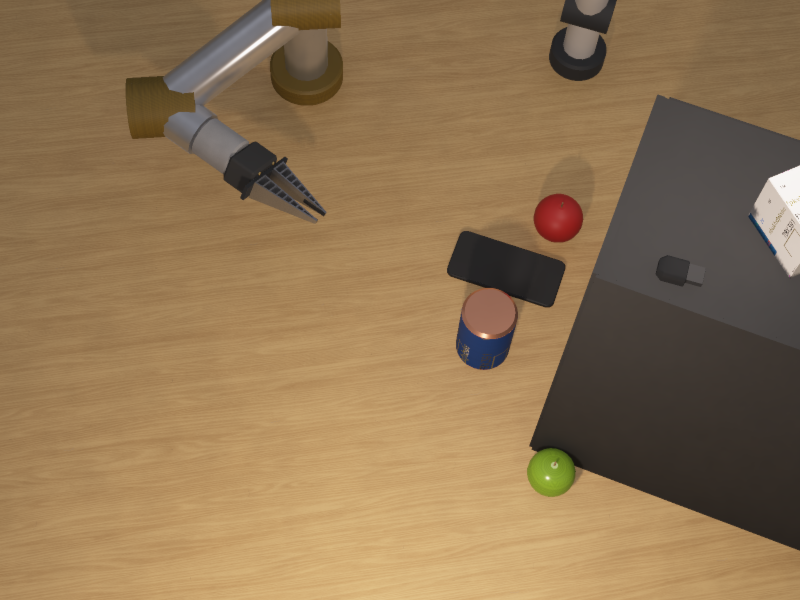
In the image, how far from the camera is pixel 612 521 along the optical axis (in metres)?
1.679

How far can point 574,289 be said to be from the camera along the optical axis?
1828 millimetres

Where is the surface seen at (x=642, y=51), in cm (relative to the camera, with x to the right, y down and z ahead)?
(37.9, -38.8, 201.8)

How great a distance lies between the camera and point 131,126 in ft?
5.731

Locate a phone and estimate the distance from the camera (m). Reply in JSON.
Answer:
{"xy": [506, 268], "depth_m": 1.830}

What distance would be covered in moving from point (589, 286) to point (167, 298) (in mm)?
717

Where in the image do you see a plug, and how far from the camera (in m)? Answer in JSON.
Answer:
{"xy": [679, 271], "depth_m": 1.260}

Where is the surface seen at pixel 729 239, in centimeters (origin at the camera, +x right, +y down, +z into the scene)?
(33.0, -6.1, 129.6)

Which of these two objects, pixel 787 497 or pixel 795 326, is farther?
pixel 787 497

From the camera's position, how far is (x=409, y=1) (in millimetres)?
2045

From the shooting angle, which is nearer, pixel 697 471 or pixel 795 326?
pixel 795 326

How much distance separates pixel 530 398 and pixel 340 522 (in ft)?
1.012

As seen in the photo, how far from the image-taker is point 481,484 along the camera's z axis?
1.695 meters

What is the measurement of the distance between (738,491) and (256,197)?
727 mm

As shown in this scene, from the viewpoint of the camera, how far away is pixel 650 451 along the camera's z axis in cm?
157.9

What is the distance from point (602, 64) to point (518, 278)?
1.292 ft

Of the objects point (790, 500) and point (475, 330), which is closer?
point (790, 500)

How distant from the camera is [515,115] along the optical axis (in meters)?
1.956

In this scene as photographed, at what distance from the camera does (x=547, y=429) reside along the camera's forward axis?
1.641 m
